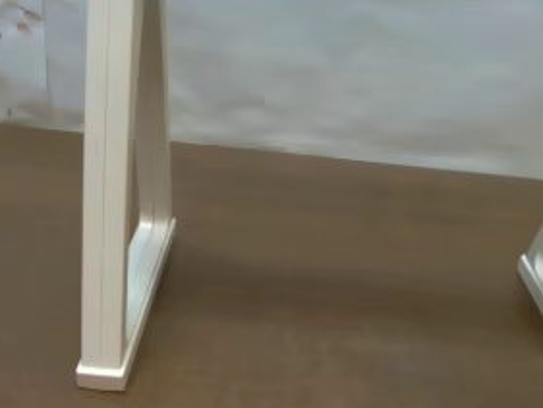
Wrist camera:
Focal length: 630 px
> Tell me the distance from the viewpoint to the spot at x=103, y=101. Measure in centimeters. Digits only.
29
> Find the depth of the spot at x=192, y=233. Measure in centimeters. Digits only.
49
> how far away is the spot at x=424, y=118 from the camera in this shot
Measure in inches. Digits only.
24
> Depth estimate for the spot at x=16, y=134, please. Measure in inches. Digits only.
24
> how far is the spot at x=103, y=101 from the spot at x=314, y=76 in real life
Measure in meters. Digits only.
0.34
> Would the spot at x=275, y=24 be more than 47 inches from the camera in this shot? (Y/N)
N.
